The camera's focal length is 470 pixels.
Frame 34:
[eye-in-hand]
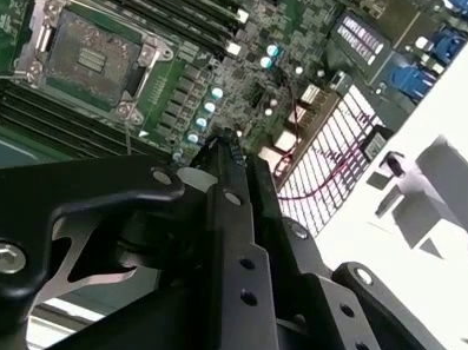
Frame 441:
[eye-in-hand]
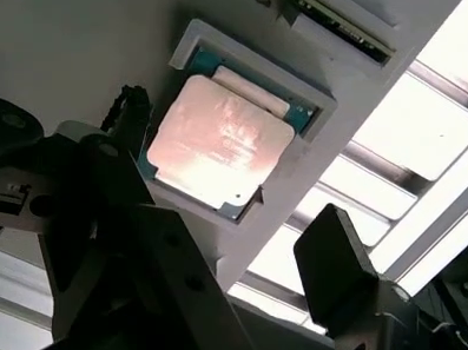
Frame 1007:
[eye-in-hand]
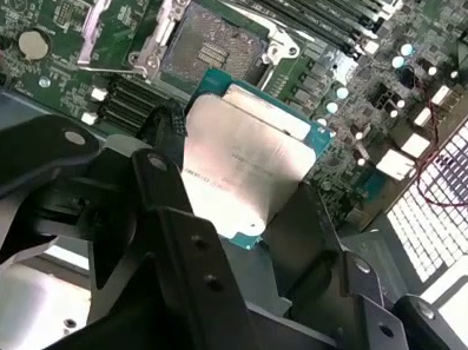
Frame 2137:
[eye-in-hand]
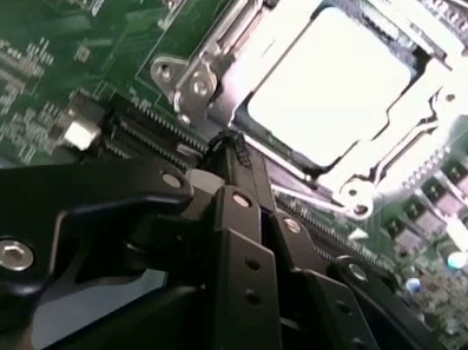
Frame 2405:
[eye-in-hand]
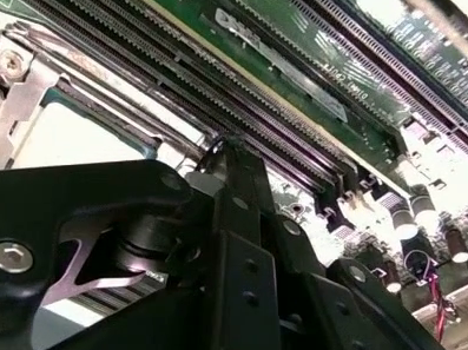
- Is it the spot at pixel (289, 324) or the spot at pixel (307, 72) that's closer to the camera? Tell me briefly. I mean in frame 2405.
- Looks like the spot at pixel (289, 324).
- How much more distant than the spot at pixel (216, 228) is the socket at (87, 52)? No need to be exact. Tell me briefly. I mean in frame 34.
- 23 centimeters.
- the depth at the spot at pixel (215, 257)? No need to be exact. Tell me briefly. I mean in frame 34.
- 9 centimeters from the camera.
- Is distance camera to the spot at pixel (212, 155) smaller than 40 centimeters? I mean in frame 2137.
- Yep
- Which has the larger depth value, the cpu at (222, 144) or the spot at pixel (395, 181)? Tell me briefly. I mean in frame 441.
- The spot at pixel (395, 181), I'd say.
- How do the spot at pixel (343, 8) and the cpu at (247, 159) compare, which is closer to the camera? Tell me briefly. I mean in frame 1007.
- The cpu at (247, 159), I think.
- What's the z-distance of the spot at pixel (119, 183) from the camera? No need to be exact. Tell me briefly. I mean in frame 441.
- Roughly 10 centimeters from the viewpoint.
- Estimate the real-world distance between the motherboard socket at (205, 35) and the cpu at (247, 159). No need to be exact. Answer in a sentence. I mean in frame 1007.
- My estimate is 19 centimeters.
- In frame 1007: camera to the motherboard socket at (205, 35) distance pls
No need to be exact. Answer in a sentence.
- The camera is 32 centimeters from the motherboard socket at (205, 35).
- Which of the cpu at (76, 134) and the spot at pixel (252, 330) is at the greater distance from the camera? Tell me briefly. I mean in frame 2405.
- The cpu at (76, 134), by depth.
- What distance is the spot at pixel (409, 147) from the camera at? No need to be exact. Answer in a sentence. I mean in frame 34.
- The depth is 21 centimeters.
